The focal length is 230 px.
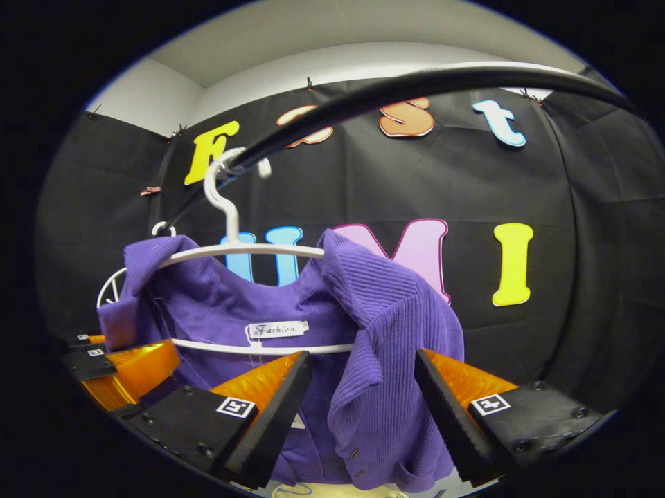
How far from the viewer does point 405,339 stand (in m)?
0.145

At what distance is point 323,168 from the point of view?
694 millimetres

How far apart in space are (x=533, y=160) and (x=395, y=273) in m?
0.871

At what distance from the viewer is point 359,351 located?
13.6 centimetres

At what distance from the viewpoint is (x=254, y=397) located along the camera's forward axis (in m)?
0.079

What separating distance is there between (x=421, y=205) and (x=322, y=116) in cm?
58.3

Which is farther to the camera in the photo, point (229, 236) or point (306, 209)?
point (306, 209)

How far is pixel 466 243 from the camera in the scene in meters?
0.571

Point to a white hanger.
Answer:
[231, 228]

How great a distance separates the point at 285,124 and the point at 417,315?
174 millimetres

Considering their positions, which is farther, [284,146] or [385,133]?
[385,133]

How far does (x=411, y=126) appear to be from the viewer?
24.75 inches

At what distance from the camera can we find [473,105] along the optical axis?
1.863ft

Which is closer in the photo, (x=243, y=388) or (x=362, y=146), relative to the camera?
(x=243, y=388)

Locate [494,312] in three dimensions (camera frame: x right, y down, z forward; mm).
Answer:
(506, 231, 536)

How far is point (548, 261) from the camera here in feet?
1.603

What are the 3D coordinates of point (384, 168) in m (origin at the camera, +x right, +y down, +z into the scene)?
(0.159, -0.292, 0.646)

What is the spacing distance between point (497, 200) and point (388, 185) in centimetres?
36.1
